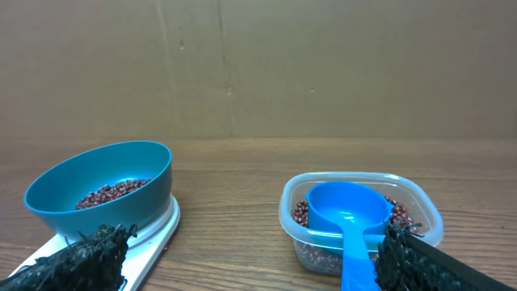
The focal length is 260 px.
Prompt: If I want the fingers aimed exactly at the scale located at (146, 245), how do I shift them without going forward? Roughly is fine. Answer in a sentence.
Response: In the plane perpendicular to the gripper's axis, the tool must move to align with the scale located at (146, 245) by 136 millimeters left and 175 millimeters down.

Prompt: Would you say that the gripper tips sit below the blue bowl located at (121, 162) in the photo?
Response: Yes.

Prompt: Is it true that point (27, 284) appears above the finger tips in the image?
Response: No.

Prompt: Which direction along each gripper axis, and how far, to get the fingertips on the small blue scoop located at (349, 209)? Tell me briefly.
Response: Move 111 millimeters right, 132 millimeters down and 183 millimeters forward.

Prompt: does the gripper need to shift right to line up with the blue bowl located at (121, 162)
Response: no

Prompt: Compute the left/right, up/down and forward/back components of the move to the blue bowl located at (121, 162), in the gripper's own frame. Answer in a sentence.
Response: It's 215 millimeters left, 126 millimeters down and 290 millimeters forward in the gripper's frame.

